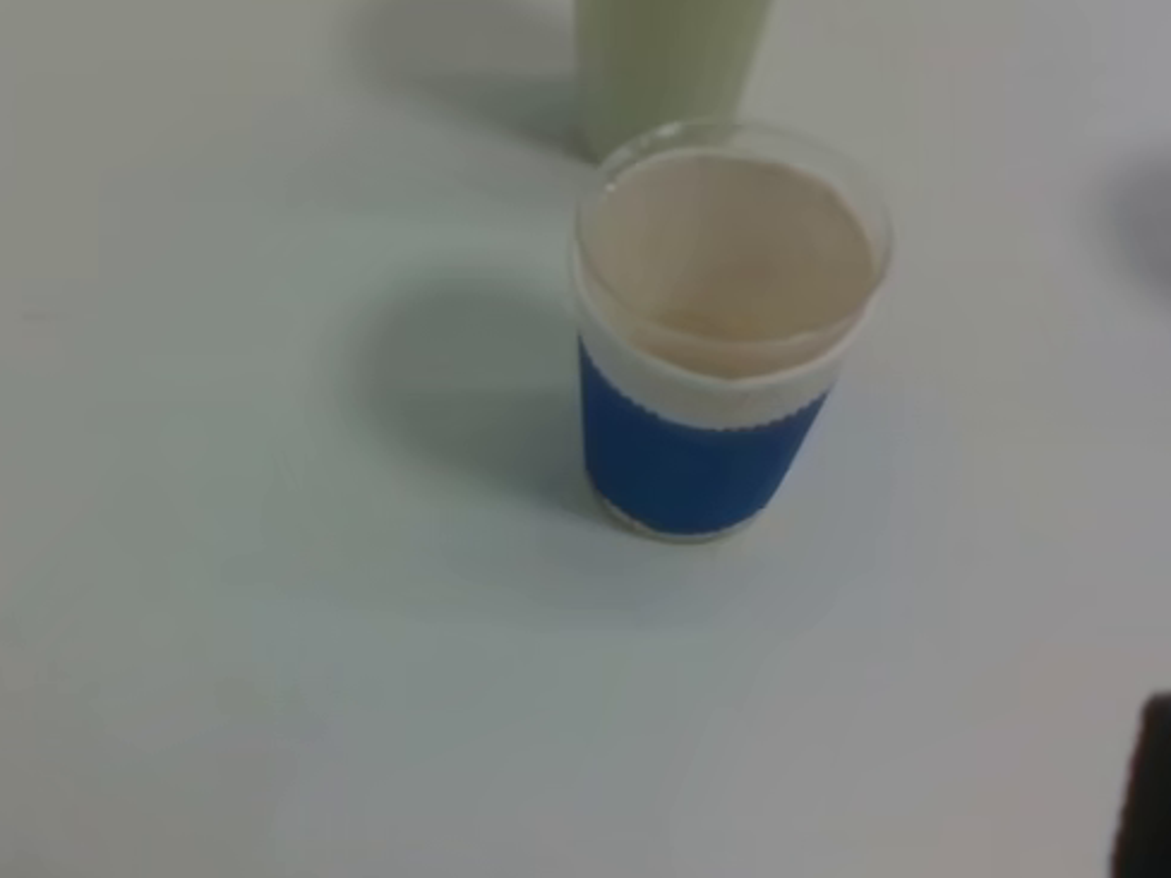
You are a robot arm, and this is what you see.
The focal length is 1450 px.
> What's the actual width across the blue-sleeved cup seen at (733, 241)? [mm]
Approx. 68 mm.
